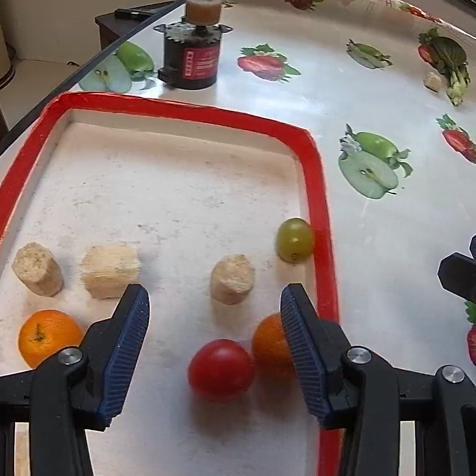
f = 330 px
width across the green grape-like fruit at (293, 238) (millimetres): 26
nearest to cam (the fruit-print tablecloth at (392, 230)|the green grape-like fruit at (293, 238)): green grape-like fruit
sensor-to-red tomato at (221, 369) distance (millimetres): 143
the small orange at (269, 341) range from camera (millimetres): 154
